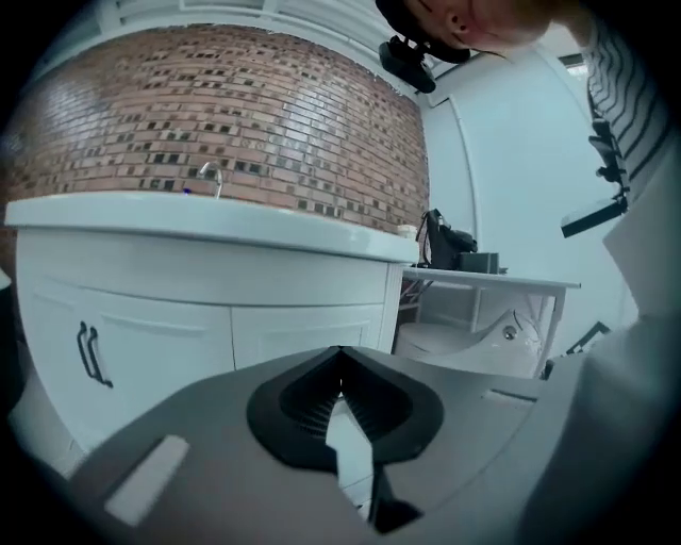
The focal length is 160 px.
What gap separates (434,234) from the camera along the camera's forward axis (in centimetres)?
70.1

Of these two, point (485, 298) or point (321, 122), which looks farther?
point (485, 298)

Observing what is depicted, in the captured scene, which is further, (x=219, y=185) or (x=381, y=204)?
(x=381, y=204)

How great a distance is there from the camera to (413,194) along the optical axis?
1.092 metres

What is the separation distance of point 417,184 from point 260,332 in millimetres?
1393

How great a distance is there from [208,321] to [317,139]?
3.027 feet

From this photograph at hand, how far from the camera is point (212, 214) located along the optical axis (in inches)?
6.05

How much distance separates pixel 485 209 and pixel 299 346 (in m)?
1.310

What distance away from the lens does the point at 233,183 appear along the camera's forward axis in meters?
0.547

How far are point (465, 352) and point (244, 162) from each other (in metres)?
1.162

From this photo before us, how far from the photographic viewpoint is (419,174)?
1132 millimetres

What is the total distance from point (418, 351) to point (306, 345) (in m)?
0.572

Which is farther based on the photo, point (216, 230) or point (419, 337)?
point (419, 337)

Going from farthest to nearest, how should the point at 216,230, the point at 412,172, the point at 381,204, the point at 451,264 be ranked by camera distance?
the point at 412,172, the point at 381,204, the point at 451,264, the point at 216,230

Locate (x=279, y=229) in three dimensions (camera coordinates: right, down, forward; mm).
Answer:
(-79, -52, 195)

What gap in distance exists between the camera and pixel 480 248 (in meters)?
0.848

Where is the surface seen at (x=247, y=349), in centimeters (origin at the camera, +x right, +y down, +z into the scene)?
(-14.7, 12.5, 21.5)

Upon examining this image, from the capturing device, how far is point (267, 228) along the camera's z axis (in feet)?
0.615

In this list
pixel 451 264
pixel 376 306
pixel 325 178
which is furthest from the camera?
pixel 325 178

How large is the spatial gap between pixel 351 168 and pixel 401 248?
739mm

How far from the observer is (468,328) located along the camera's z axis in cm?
84.7

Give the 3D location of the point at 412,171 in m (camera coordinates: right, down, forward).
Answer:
(0.556, -0.770, 1.081)

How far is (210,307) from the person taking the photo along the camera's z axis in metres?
0.188
